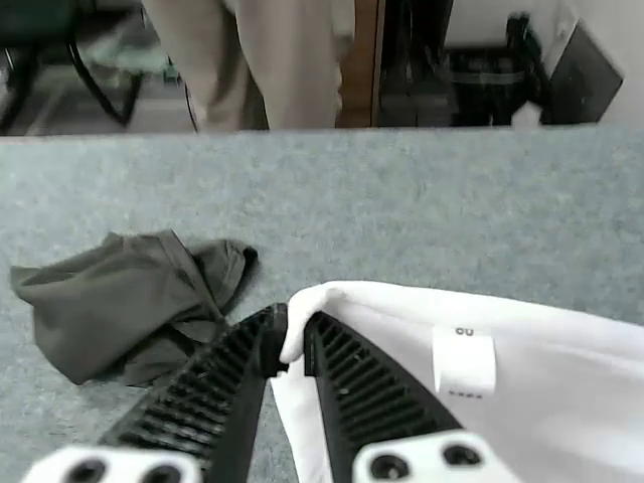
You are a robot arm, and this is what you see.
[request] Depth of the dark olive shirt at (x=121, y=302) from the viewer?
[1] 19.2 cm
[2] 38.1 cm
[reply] 2
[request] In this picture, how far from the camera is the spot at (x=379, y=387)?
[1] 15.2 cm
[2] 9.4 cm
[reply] 2
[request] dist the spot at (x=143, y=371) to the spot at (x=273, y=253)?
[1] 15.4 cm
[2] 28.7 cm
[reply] 1
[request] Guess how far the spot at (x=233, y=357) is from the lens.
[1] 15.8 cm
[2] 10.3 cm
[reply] 2
